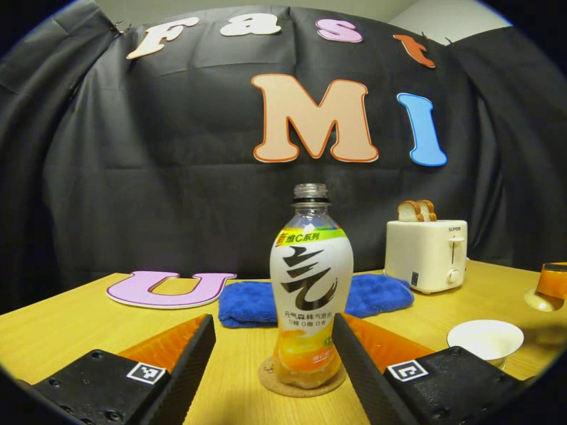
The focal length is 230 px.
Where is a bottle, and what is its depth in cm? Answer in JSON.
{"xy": [313, 250], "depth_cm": 15.2}
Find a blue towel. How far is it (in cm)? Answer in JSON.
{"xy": [379, 293], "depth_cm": 38.5}
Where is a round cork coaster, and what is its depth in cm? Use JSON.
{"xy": [275, 386], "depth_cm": 17.2}
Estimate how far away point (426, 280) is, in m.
0.407
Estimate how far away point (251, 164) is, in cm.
68.2
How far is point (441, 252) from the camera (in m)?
0.400
